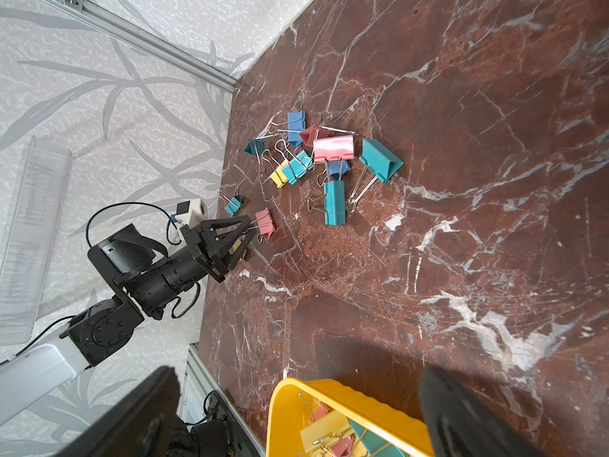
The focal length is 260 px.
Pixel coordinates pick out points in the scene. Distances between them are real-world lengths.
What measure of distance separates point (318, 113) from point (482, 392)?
14.45 inches

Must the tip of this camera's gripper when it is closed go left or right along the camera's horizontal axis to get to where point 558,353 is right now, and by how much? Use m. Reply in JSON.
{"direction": "right", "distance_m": 0.167}

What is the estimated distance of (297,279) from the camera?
1.275ft

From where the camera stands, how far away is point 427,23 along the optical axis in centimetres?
27.6

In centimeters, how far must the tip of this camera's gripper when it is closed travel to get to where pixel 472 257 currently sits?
18.7

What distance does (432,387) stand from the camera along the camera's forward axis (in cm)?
8.9

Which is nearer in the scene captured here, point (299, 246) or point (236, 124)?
point (299, 246)

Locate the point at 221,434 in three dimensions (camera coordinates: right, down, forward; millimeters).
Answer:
(-151, 346, 457)

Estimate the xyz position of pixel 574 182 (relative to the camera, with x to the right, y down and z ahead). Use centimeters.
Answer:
(17.9, -2.8, 17.6)

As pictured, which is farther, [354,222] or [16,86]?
[16,86]

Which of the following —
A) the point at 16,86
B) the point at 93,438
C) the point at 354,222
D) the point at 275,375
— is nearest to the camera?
the point at 93,438

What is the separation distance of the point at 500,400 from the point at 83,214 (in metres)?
0.784

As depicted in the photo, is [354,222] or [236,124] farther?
[236,124]

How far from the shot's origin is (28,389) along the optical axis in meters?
0.287

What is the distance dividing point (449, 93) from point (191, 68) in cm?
69.4

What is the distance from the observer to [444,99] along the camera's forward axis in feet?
0.824

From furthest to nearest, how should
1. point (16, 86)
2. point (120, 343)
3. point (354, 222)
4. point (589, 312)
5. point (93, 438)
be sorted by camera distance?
point (16, 86), point (120, 343), point (354, 222), point (589, 312), point (93, 438)

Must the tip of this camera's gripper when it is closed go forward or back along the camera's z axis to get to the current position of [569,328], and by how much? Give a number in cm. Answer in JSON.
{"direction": "forward", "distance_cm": 7.4}

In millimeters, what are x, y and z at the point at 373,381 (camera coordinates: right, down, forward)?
(71, 149, 269)

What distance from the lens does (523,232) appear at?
19.2cm

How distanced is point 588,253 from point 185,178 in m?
0.764

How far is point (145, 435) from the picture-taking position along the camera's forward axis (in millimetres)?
75

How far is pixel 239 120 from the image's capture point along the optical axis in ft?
2.143

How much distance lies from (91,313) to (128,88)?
1.773 ft

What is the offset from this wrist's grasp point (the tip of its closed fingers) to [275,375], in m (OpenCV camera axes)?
(-0.044, 0.163, 0.305)

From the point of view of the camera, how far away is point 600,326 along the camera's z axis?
15.9 cm

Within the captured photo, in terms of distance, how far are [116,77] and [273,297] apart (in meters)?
0.632
